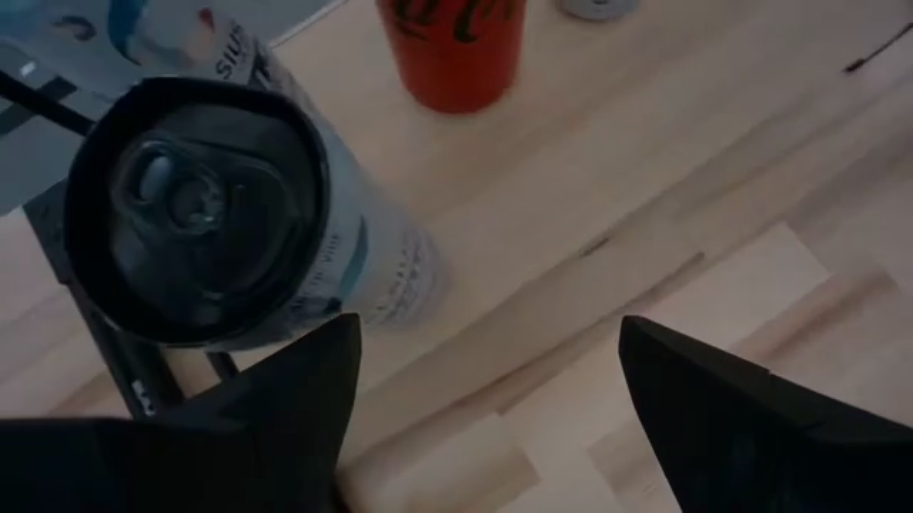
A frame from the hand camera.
**Question:** Is the statement 'the black lid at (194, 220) is to the left of the gripper, as the camera sees it' false or true?
**Answer:** true

**Question:** If one arm comes in from the left edge of the photo and another from the right, which arm is nearer to the black lid, left or right?
**Answer:** left

